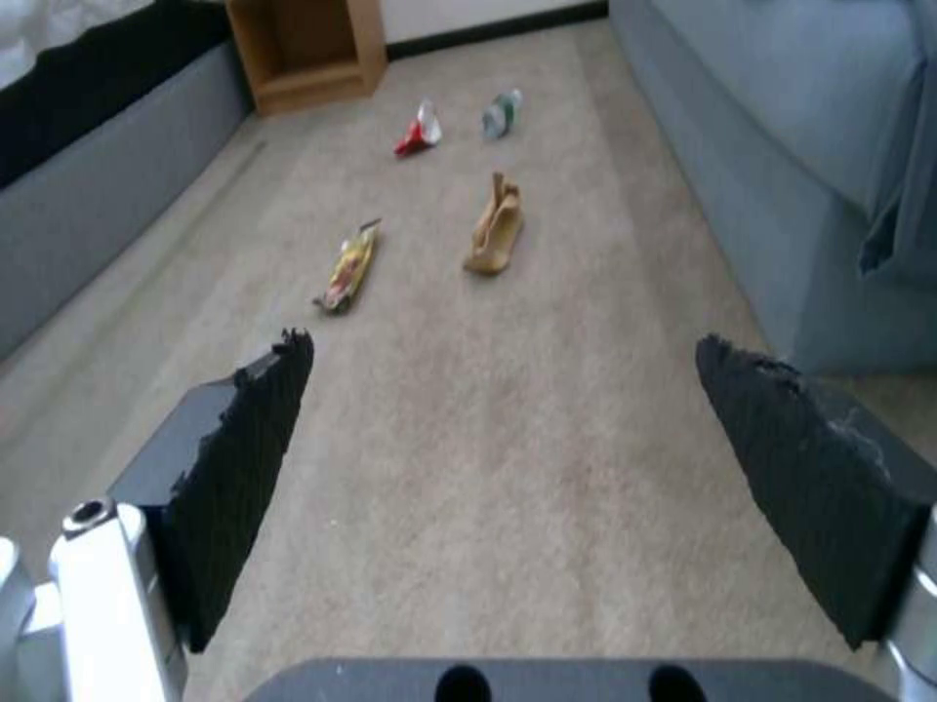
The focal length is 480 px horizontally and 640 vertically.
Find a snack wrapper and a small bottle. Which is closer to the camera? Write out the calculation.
Snack wrapper: at (356, 254), depth ≈ 86.3 cm
Small bottle: at (499, 118), depth ≈ 110.9 cm
Depths: 86.3 < 110.9
Closer: snack wrapper
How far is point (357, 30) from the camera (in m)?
1.50
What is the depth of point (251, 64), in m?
1.54
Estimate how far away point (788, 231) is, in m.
0.50
